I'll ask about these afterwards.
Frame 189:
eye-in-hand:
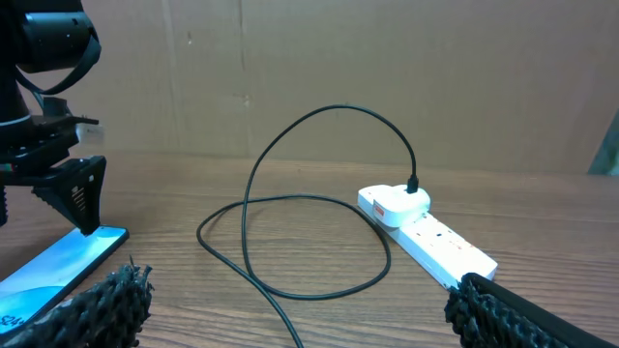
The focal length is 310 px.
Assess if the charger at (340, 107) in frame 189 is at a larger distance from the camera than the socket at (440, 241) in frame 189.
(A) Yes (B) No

A

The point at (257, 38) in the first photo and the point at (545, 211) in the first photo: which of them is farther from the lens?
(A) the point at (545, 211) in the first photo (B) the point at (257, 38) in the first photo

B

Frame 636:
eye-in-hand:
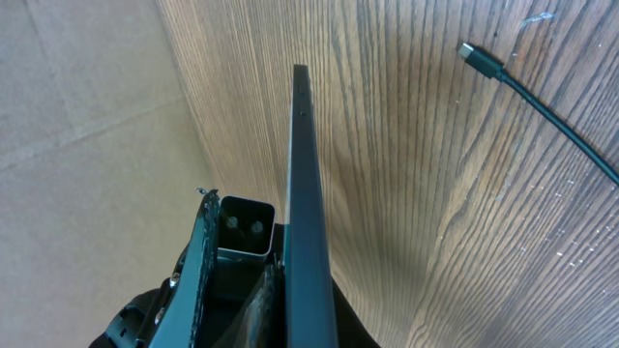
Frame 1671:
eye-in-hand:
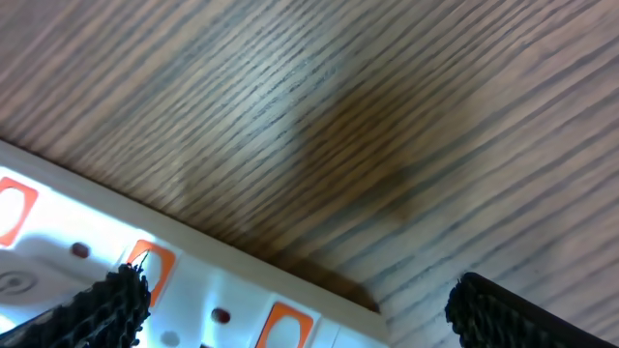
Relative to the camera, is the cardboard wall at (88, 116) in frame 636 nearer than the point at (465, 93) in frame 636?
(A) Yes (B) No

B

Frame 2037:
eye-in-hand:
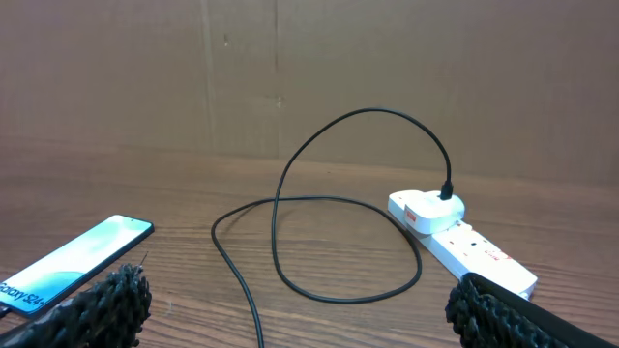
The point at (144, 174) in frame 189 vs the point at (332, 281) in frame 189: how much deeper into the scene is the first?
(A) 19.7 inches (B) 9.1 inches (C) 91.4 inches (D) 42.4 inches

B

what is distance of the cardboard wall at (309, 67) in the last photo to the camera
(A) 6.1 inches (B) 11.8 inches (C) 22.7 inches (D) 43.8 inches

C

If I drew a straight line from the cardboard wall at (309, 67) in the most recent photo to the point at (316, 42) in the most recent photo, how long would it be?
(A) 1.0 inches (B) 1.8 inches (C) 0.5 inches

B

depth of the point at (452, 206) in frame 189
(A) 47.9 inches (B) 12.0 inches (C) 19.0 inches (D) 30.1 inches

C

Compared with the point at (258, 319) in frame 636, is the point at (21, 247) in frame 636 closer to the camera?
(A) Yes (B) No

B

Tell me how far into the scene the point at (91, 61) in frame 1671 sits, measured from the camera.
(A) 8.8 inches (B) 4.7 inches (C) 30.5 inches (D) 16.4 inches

B

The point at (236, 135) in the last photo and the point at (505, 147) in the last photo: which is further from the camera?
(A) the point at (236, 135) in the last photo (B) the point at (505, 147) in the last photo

A

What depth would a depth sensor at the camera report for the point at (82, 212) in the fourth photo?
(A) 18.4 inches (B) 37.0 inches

A

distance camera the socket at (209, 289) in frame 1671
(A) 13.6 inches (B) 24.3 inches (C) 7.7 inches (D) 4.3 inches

D

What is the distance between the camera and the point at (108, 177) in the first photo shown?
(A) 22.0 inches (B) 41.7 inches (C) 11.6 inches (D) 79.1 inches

A

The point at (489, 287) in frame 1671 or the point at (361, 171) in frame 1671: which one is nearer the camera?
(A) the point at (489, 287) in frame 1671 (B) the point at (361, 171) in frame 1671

A

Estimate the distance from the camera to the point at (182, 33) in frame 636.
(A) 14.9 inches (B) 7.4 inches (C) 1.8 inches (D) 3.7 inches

A

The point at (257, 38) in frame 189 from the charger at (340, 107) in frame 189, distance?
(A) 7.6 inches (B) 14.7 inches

A

